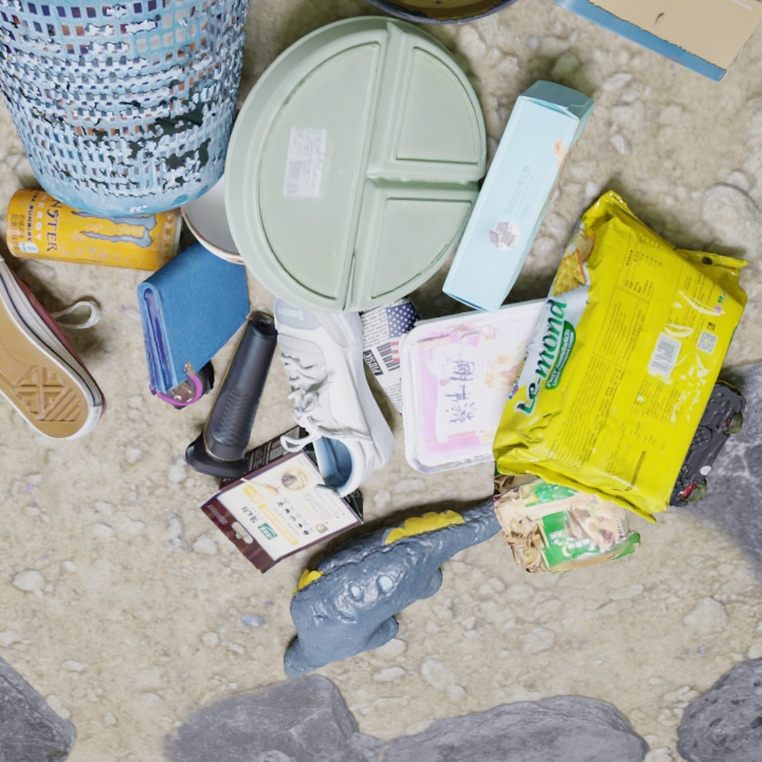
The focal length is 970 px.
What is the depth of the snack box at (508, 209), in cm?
77.4
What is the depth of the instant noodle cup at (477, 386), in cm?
85.1
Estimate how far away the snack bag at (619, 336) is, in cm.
80.1
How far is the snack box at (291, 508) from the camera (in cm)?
98.3
